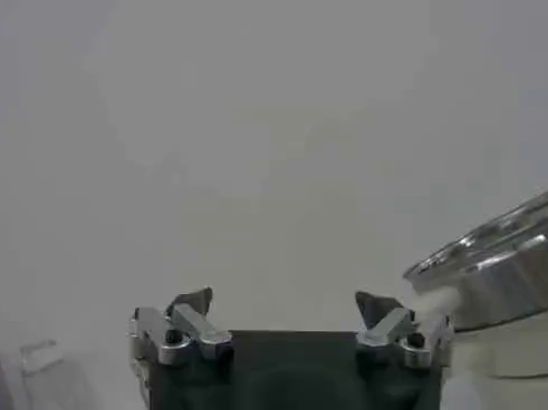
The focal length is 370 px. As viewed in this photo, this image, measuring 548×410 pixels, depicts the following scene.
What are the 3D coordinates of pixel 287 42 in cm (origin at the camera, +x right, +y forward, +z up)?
(2.6, 73.0, 32.2)

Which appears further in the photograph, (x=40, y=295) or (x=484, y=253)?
(x=40, y=295)

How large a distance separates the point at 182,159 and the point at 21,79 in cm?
36.0

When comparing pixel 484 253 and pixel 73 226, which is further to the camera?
pixel 73 226

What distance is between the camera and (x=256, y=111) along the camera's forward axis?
71.7cm

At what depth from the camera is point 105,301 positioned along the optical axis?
0.671 m

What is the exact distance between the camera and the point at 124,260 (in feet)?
2.225

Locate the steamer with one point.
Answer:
[537, 256]

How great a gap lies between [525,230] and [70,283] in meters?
0.706

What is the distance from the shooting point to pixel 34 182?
0.694 m

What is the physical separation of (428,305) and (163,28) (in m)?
0.677

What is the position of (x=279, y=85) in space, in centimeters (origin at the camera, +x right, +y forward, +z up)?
(1.1, 72.9, 23.7)

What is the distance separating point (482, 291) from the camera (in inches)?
14.48

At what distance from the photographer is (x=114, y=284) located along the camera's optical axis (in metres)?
0.674

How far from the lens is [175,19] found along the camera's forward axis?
0.722 m

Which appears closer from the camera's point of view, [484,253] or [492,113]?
[484,253]

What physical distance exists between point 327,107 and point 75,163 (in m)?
0.502

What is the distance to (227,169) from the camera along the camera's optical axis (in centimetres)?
70.1
